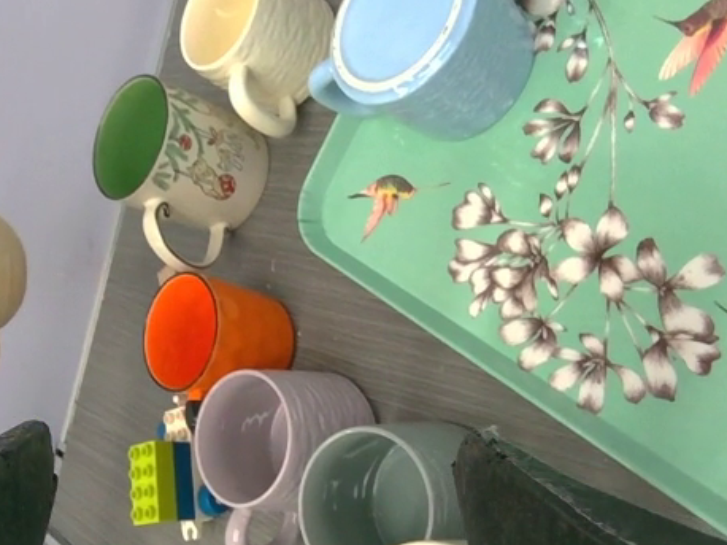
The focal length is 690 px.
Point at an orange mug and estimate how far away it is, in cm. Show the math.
Location: (216, 328)
Edge pixels: (200, 398), (236, 286)
Size in pixels = √((236 − 200)² + (398 − 286)²) = 118 px
Physical size ≈ 8.6 cm
Depth = focal length × physical size / size in pixels = 690 × 8.6 / 118 = 50.3 cm
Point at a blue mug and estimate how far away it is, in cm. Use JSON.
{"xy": [426, 65], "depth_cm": 37.4}
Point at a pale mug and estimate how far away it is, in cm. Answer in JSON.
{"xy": [257, 23], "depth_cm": 49.2}
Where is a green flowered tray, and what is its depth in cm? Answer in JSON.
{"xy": [659, 197], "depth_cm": 36.1}
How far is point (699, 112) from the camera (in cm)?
35.2
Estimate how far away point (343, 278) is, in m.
0.51
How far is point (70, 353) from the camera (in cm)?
83.0
